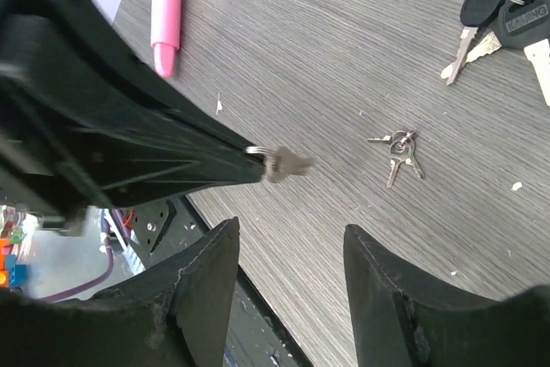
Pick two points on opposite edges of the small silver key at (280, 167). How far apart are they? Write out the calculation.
Actual span ≈ 1.9 cm
Opposite edges: (280, 147), (280, 181)
Span in pixels = 181 - 147 = 34 px
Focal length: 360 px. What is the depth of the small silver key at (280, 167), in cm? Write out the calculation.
Depth = focal length · actual span / span in pixels = 360 · 1.9 / 34 = 20.1 cm
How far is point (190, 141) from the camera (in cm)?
16.1
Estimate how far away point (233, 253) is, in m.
0.14
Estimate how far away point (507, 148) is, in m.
0.20
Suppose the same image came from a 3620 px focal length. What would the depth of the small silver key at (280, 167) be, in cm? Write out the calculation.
Depth = focal length · actual span / span in pixels = 3620 · 1.9 / 34 = 202.3 cm
